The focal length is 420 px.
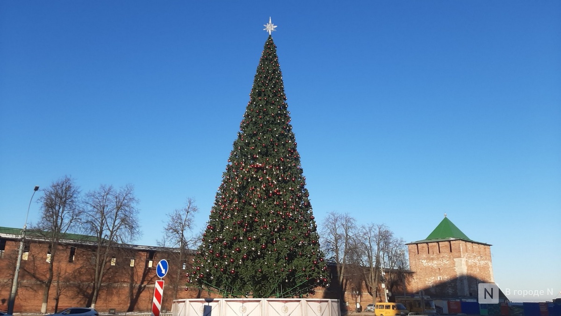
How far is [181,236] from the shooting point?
43844mm

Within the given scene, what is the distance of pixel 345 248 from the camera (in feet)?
174

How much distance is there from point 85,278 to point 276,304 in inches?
1235

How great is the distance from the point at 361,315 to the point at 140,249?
2611 centimetres

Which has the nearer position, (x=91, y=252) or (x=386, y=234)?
(x=91, y=252)

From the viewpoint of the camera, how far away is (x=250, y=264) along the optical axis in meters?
16.2

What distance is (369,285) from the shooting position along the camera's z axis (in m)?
57.0

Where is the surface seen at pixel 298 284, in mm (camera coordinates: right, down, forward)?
(702, 5058, 16719)

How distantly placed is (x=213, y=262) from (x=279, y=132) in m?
6.27

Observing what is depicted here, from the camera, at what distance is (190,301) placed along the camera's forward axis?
15320 millimetres

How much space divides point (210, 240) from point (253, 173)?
326 cm

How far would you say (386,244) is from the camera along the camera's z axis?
59.3m

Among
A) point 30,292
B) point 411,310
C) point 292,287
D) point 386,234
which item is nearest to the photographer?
point 292,287

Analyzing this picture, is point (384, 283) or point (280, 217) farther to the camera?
point (384, 283)

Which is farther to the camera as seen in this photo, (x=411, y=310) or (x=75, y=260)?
(x=411, y=310)

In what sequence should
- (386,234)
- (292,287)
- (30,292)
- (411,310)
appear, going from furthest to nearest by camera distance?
(386,234)
(411,310)
(30,292)
(292,287)

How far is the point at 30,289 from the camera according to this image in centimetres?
3650

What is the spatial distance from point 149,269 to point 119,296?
3878 millimetres

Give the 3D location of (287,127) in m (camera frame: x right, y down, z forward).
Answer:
(0.31, -1.40, 19.20)

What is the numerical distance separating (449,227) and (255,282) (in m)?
59.3

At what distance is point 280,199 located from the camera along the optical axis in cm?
1725

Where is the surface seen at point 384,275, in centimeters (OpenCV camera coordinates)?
(1484, 1681, 5953)

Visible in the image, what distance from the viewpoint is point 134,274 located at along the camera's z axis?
1651 inches
